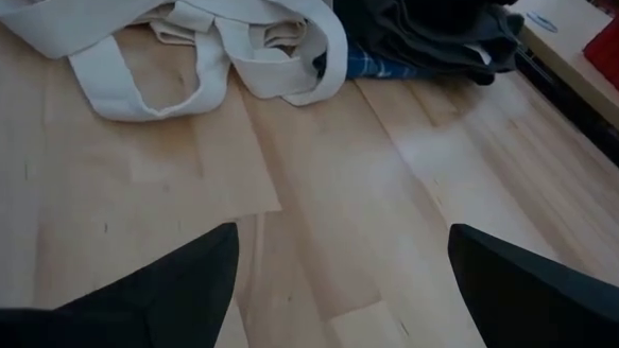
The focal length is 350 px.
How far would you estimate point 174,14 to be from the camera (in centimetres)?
29.6

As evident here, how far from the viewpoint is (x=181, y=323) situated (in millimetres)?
69

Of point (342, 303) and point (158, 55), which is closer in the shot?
point (342, 303)

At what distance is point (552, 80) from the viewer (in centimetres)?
59.0

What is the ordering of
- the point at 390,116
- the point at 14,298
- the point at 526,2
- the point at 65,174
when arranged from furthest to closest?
the point at 526,2 > the point at 390,116 > the point at 65,174 > the point at 14,298

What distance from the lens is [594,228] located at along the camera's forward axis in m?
0.37

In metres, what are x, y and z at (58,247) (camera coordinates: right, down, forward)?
(-0.131, 0.039, 0.179)

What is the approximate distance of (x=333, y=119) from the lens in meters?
0.33

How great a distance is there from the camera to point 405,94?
1.330 ft

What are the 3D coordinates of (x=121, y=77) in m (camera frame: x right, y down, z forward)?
(-0.136, -0.069, 0.249)

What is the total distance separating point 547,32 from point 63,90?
2.747 feet

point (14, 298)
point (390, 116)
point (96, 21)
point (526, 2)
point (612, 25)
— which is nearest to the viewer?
point (14, 298)

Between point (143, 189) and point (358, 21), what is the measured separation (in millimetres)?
282

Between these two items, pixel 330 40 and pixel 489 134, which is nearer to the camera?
pixel 330 40

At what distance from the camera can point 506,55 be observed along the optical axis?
443mm

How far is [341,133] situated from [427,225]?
11.1 centimetres

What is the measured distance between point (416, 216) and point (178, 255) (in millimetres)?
239

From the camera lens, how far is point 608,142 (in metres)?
0.52

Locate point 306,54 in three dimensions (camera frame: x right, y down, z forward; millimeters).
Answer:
(-3, -108, 312)

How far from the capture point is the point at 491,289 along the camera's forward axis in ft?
0.27

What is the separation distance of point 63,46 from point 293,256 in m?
0.22

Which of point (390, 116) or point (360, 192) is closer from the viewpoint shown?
point (360, 192)

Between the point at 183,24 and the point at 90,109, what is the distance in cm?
11.5
